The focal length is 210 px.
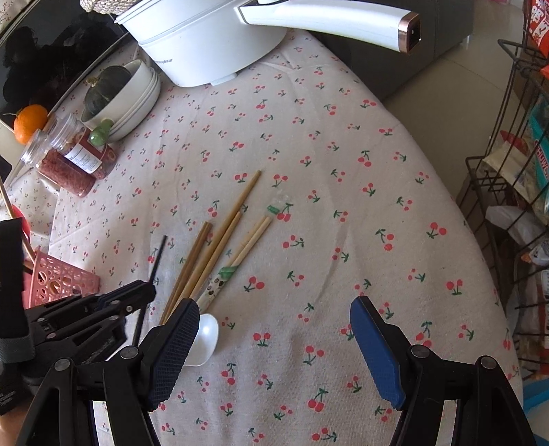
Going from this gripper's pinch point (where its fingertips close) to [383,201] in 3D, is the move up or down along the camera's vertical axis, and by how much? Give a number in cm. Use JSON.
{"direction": "up", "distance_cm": 6.1}

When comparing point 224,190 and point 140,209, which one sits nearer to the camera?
point 224,190

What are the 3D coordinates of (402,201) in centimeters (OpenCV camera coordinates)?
(10.2, -2.4, 18.6)

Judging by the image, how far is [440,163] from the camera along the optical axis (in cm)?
51.1

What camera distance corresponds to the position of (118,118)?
0.322 m

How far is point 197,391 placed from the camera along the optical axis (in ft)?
0.598

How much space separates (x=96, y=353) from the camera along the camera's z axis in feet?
0.346

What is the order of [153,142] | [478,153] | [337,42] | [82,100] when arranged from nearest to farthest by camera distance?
[153,142], [337,42], [82,100], [478,153]

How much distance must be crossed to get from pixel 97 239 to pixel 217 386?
267 millimetres

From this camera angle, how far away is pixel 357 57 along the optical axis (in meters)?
0.415

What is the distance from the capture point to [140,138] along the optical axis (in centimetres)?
35.2

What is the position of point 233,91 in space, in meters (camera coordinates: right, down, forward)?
(-0.060, -0.196, 0.315)

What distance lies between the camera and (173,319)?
0.310 feet

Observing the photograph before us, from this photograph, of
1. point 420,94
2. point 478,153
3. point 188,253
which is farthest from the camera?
point 420,94

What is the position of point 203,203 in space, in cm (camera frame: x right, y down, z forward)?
(-7.5, -2.9, 25.6)

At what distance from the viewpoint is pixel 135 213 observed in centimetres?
28.9

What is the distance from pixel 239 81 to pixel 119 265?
11.80 inches

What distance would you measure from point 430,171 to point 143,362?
236 millimetres

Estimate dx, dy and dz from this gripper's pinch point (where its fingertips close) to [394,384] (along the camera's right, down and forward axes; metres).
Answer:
(0.035, 0.011, -0.068)

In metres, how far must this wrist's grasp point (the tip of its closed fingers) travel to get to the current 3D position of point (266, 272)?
0.077

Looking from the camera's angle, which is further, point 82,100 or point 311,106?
point 82,100

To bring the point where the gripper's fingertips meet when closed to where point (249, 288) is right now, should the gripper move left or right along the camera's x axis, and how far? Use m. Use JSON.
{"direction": "left", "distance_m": 0.023}

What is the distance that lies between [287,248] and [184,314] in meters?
0.121

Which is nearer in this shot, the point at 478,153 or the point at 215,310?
the point at 215,310

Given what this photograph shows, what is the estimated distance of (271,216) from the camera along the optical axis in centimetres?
22.4

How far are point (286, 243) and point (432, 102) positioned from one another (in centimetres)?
68.8

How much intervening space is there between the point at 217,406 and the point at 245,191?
0.650 ft
